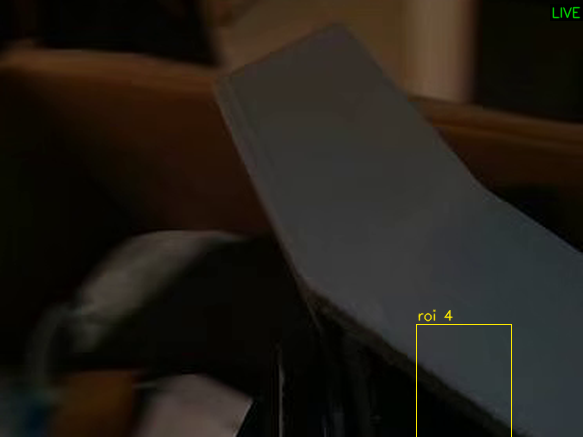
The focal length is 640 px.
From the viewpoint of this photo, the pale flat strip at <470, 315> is 0.072 meters away.
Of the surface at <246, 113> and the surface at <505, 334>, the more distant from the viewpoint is the surface at <246, 113>.
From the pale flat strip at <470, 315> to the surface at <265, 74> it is 0.058 meters.
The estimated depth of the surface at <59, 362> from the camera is 0.343 meters.
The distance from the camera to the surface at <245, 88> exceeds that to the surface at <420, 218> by 0.022 meters.
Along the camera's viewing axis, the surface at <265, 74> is 0.110 meters out.
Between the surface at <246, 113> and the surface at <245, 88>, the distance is 0.008 meters.
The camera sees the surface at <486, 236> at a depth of 0.083 meters.
